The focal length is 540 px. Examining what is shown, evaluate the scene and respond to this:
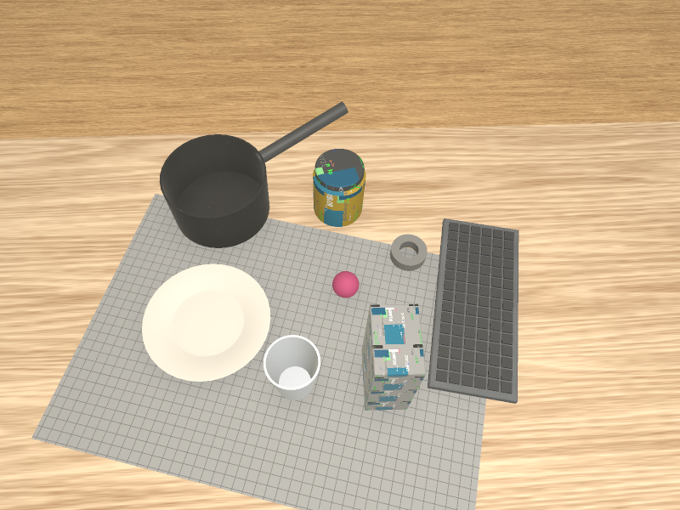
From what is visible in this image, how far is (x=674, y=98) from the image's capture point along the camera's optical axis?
7.275 ft

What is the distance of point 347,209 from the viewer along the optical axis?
0.893 m

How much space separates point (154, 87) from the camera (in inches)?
85.01

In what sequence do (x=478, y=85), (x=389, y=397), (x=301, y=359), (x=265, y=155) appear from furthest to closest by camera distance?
(x=478, y=85) > (x=265, y=155) > (x=301, y=359) > (x=389, y=397)

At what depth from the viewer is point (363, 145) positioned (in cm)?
103.5

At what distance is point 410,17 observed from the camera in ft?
7.955

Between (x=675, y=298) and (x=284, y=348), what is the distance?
0.647m

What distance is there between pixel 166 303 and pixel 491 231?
550mm

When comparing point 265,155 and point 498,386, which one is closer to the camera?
point 498,386

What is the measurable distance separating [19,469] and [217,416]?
26.8 cm

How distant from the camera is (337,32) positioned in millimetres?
2358

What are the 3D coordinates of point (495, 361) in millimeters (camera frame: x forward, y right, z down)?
(809, 232, 160)

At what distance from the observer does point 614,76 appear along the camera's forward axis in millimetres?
2273

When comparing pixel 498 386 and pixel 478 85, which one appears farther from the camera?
pixel 478 85

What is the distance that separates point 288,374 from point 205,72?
1749mm

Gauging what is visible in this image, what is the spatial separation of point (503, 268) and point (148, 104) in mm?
1701

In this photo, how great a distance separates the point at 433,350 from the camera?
818 millimetres

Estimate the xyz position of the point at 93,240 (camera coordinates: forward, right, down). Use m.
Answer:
(0.914, -0.417, -0.025)

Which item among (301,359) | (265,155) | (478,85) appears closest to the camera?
(301,359)

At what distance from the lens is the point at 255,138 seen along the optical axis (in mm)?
1036

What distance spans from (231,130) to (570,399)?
1.620m

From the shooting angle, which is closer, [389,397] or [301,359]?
[389,397]

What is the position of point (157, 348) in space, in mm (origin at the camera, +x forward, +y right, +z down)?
(809, -273, 139)
